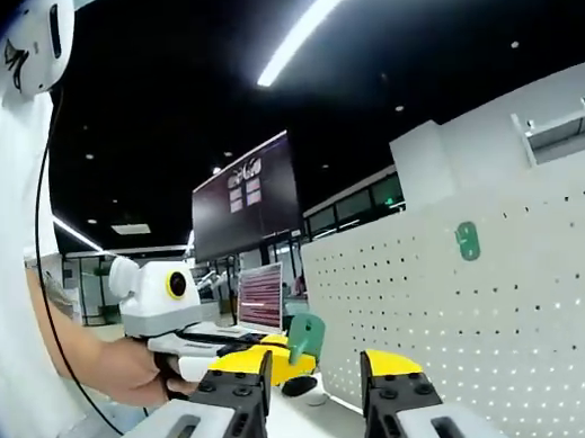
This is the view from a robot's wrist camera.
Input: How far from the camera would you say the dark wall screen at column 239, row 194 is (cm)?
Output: 85.8
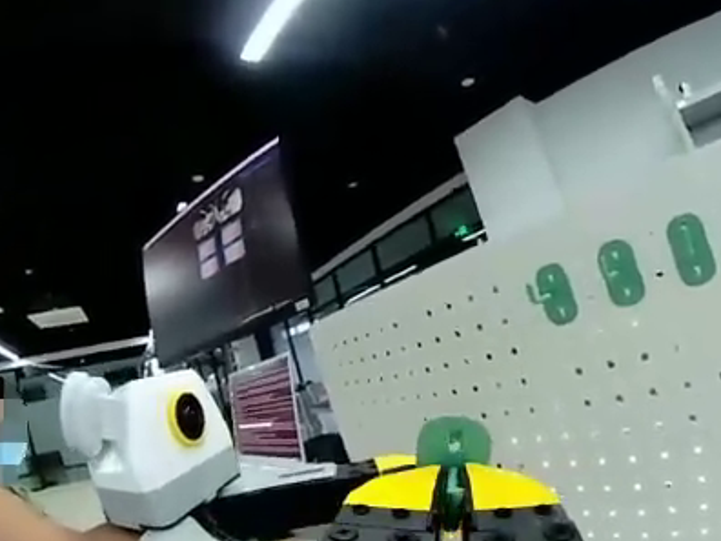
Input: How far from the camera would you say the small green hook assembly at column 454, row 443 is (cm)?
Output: 11.8
